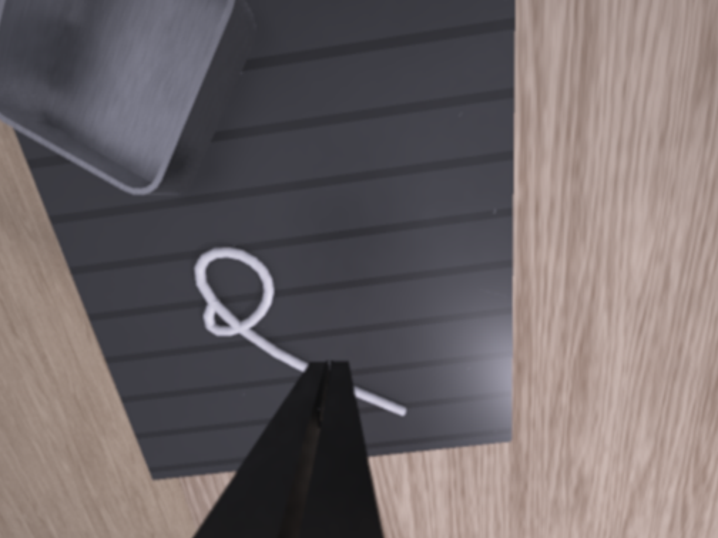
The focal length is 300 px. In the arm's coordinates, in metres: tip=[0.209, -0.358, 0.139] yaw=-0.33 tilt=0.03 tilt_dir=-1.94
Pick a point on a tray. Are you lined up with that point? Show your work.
Tray: pixel (114, 37)
Spot straight below the gripper: (340, 289)
Offset right in the picture ≈ -0.135 m
Offset up in the picture ≈ 0.164 m
Picture right, in the arm's axes = (cos(yaw), sin(yaw)) = (cos(-0.33), sin(-0.33)) = (0.946, -0.324)
Picture up, in the arm's axes = (-sin(yaw), cos(yaw)) = (0.324, 0.946)
Move = offset right × picture right + offset up × picture up = -0.135 × (0.946, -0.324) + 0.164 × (0.324, 0.946) = (-0.075, 0.199) m
Goal = tip + move = (0.209, -0.358) + (-0.075, 0.199) = (0.134, -0.159) m
Distance to move = √((-0.075)² + 0.199²) = 0.213 m
Lined up (within 0.02 m)? 0.213 ≥ 0.02, so no
